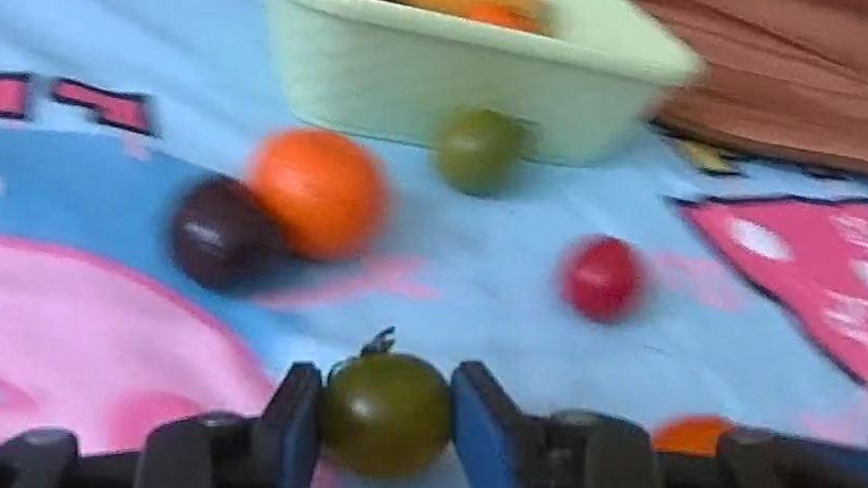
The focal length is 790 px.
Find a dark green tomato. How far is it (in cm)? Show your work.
Position in the image: (387, 417)
Endpoints: (328, 454), (441, 373)
Size in the image = sqrt((441 - 328)**2 + (454 - 373)**2) = 139 px
Physical size ~ 2.7 cm
Distance from the camera = focal length * physical size / size in the image = 790 * 2.7 / 139 = 15.3 cm
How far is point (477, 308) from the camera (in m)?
0.22
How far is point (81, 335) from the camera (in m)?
0.17
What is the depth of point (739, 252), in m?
0.28
